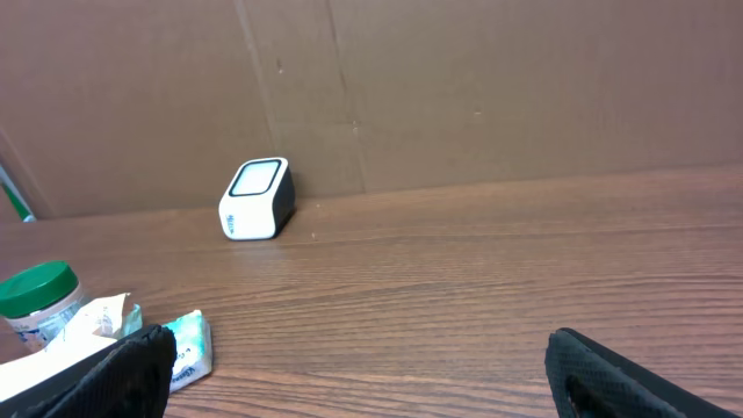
Q1. gripper to the green-lidded jar: go left or go right?
A. left
B. right
A1. A.

Q2. Given the gripper's current pointing direction, how far ahead of the fingertips is the green-lidded jar?
A. 2.6 cm
B. 22.7 cm
C. 11.0 cm
D. 5.3 cm
A2. B.

